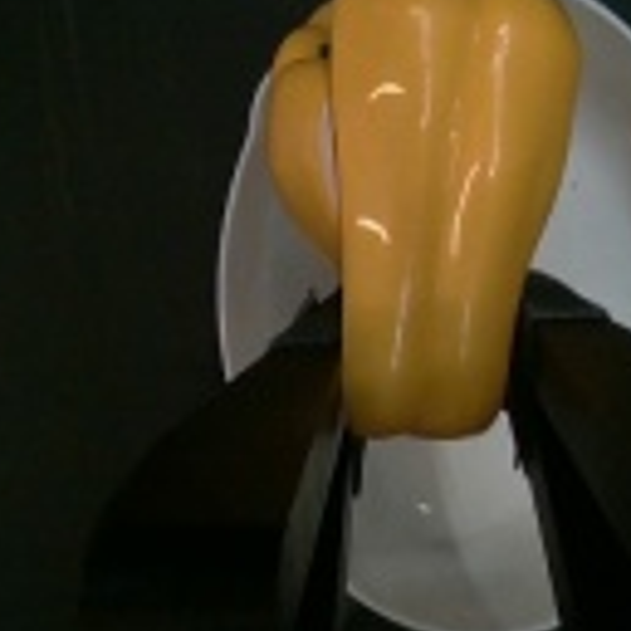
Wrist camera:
Identify the one closer to the camera: the spot at 276,511 or the spot at 158,359.
Answer:
Closer: the spot at 276,511
Estimate the distance from the camera to the white utensil at 608,202. Give it in cm.
Answer:
I'd say 19.5 cm.
How far does the spot at 383,491 lie from the point of view of this shot in cm?
Answer:
Depth: 21.4 cm.
The spot at 46,46 is less than 10 cm from camera, true? Write 1 for yes and 0 for no.
Answer:
0
